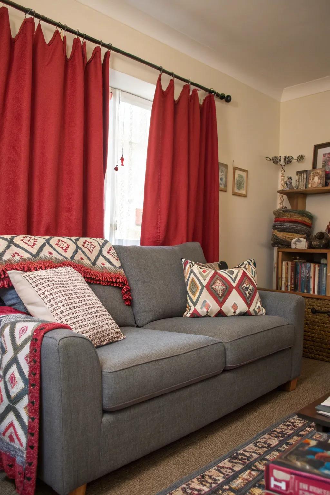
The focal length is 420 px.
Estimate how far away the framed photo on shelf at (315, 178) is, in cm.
387.5
